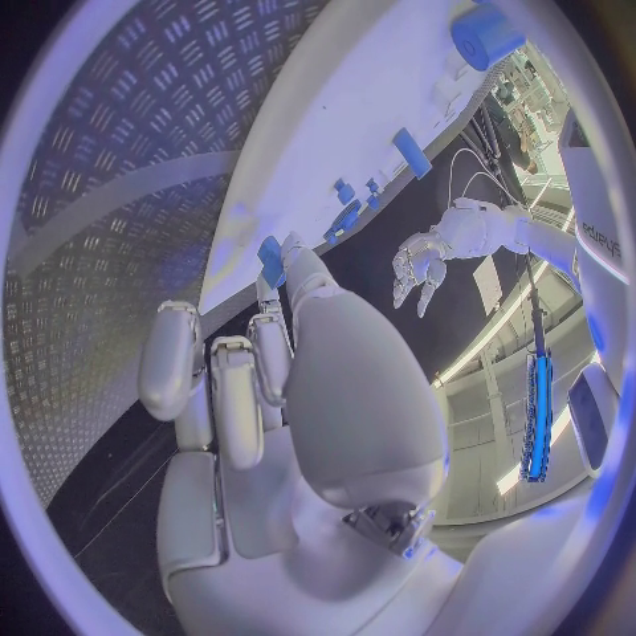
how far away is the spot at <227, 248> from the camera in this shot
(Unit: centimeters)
11.1 centimeters
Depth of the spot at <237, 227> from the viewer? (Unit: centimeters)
10.0 centimeters
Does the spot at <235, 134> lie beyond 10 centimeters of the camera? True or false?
false
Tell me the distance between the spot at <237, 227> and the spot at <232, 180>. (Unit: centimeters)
3.1 centimeters
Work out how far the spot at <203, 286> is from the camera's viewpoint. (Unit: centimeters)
12.5 centimeters
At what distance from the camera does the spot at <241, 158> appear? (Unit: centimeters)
6.4 centimeters
